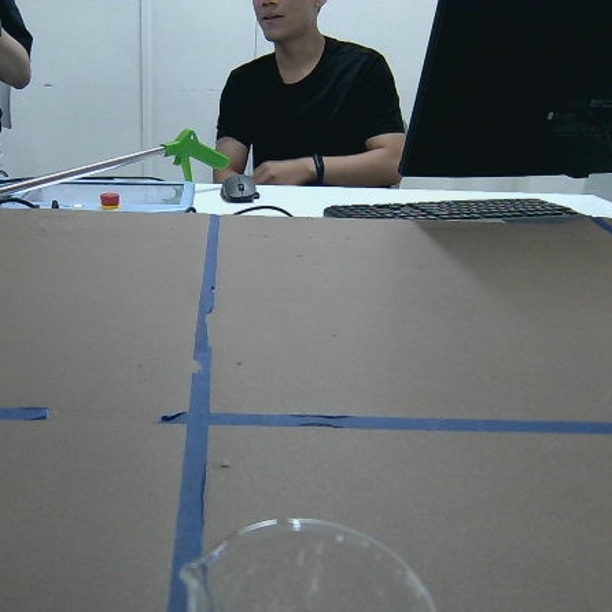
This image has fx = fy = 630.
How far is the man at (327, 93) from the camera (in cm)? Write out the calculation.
Physical span ≈ 45.0 cm
Opposite edges: (224, 89), (397, 96)
Apparent span = √((397 − 224)² + (96 − 89)²) = 173 px
Depth = focal length × physical span ÷ apparent span = 630 × 45.0 ÷ 173 = 163.9 cm
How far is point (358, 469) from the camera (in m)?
0.27
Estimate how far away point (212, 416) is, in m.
0.31
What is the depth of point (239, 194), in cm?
117.9
